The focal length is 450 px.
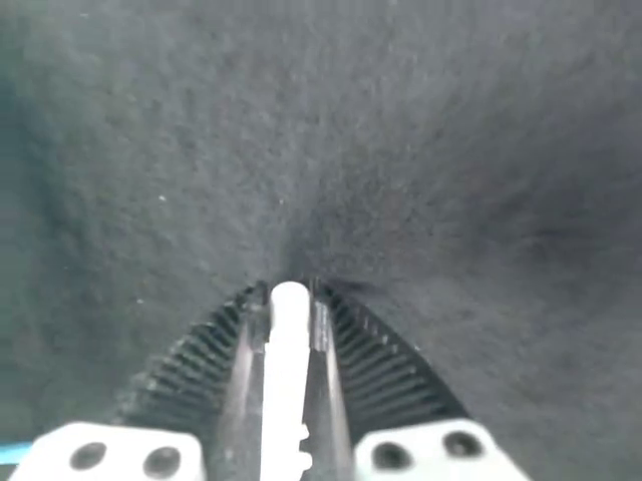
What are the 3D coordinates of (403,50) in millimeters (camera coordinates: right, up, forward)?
(19, 40, 98)

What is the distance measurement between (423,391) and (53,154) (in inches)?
4.10

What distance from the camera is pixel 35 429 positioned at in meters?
0.17

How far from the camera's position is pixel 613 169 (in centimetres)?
10.8

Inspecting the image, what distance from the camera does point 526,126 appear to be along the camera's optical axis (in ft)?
0.34

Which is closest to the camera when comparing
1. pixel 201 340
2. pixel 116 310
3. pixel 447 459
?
pixel 447 459

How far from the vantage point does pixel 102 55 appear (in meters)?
0.10

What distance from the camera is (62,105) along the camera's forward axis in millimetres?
108

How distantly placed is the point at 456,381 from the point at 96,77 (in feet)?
0.43

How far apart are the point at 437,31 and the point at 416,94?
0.01 m

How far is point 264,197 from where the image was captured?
0.12m

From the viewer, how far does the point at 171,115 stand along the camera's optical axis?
0.11 m

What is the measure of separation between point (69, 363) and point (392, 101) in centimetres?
13.2

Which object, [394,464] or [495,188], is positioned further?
[495,188]

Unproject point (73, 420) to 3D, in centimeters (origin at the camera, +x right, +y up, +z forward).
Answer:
(-8.8, -6.7, 16.6)

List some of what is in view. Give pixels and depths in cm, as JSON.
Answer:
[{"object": "white pen", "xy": [289, 360], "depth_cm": 12.5}]

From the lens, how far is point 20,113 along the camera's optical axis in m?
0.11

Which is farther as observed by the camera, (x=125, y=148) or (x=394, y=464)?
(x=125, y=148)
